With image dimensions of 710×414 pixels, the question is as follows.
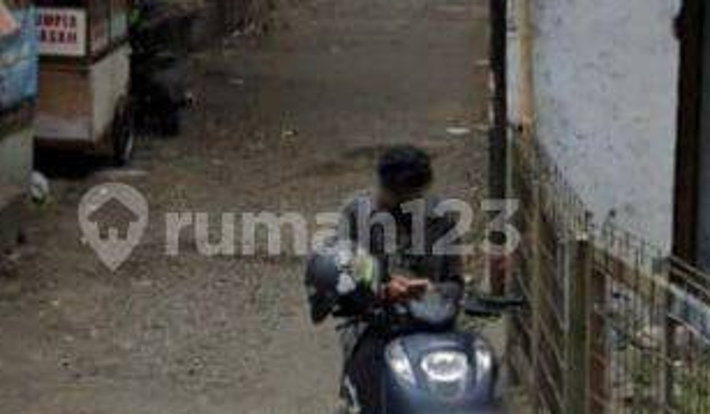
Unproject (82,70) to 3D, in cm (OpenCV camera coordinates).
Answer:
(-222, -111, 1638)

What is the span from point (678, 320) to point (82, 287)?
7349 millimetres

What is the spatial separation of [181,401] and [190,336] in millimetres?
1438

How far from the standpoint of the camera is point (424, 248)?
290 inches

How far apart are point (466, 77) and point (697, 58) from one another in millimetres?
12137

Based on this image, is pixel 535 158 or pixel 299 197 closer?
pixel 535 158

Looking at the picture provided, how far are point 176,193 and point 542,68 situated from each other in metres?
6.30

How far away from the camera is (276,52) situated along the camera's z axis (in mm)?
24346

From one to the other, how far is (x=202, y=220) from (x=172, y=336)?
3.44 m

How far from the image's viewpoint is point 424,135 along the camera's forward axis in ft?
61.7

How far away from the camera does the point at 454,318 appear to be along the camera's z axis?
23.9 feet

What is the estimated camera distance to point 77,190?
16.2m

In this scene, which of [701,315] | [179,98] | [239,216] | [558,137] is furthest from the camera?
[179,98]

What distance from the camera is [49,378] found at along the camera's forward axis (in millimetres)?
10871

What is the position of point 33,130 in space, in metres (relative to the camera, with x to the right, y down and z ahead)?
(-2.58, -0.61, 16.14)

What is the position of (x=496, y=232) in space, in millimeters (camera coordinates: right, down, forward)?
(726, 131, 10414)

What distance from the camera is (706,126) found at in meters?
10.8

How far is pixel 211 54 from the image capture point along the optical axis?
23.5 m

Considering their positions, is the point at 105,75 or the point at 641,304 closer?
the point at 641,304

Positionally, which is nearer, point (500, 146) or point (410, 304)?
point (410, 304)

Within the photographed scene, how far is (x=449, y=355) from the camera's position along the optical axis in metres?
7.06

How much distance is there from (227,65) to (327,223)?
26.3ft

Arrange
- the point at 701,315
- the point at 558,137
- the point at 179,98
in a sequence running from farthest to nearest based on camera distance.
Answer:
the point at 179,98, the point at 558,137, the point at 701,315
